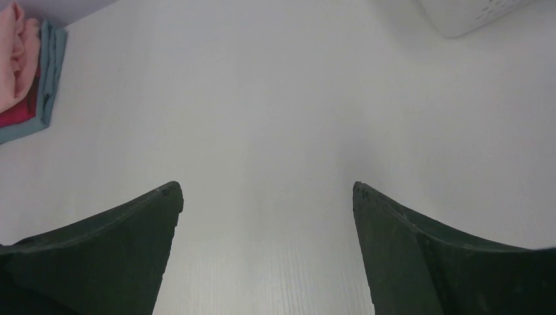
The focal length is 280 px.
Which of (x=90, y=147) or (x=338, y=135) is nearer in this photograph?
(x=338, y=135)

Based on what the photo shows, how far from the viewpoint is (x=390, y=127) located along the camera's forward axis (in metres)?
0.291

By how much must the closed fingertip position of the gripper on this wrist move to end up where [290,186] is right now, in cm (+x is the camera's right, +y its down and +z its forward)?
(2.3, 1.5, 16.2)

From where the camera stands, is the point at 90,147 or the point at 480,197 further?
the point at 90,147

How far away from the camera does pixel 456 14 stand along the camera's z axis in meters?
0.296

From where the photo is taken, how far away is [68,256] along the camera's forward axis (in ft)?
0.231

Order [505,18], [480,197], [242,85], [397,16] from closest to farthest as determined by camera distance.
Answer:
[480,197], [505,18], [397,16], [242,85]

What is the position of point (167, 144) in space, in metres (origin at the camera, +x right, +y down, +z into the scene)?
(-0.152, -0.017, 0.396)

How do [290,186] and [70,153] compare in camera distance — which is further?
[70,153]

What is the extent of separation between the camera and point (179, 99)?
41.3cm

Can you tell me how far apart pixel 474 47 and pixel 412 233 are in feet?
0.958

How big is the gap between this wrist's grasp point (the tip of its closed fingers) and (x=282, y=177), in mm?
169

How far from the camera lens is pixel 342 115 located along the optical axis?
314 mm

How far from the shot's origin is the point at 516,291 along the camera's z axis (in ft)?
0.163

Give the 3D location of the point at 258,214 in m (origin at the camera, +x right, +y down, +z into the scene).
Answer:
(-0.018, 0.066, 0.315)

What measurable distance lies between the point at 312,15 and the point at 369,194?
12.66 inches

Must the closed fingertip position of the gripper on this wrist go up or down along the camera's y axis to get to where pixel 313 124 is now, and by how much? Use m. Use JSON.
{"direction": "up", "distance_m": 0.054}

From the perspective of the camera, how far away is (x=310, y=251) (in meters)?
0.283

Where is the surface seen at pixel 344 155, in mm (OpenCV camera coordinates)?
(74, -1, 299)

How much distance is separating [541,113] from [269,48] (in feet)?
0.978

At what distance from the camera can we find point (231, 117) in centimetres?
36.9

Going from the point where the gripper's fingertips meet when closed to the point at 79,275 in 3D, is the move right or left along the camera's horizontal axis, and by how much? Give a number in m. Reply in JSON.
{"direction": "left", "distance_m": 0.046}

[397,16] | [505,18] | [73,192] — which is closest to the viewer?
[505,18]

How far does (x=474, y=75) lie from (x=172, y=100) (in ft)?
1.240

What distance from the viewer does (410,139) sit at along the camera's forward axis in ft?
0.918

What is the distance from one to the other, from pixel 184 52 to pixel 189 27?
4.9 cm

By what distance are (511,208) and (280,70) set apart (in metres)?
0.277
